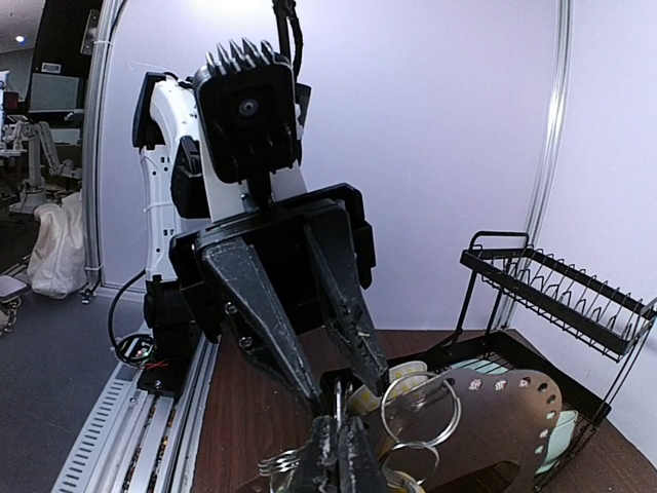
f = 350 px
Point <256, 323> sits 0.122 m from the camera.
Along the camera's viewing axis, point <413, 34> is 0.614 m out.
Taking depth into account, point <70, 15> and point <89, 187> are 0.398 m apart.
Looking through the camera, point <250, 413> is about 0.441 m away.
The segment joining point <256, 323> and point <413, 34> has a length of 0.698 m.
